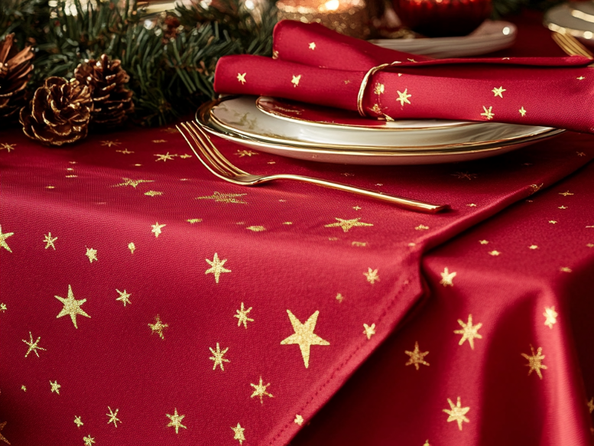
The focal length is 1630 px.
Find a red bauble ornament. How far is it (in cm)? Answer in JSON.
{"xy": [442, 1], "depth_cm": 148.2}
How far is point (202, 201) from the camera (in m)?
1.137
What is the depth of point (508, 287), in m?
1.025
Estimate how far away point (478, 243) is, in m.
1.073
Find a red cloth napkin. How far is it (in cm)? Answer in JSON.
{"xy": [424, 81], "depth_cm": 120.6}
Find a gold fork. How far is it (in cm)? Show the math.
Pixel: (247, 178)
Endpoints: (176, 126), (446, 209)
Apparent size = sqrt((446 - 176)^2 + (209 - 126)^2) = 282 px
Actual size ≈ 20.9 cm
Depth = focal length * actual size / apparent size = 1630 * 20.9 / 282 = 120.8 cm
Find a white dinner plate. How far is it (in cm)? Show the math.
Pixel: (378, 152)
Endpoints: (199, 124), (556, 133)
Apparent size = sqrt((556 - 199)^2 + (133 - 124)^2) = 357 px
Actual size ≈ 25.8 cm
Depth = focal length * actual size / apparent size = 1630 * 25.8 / 357 = 117.8 cm
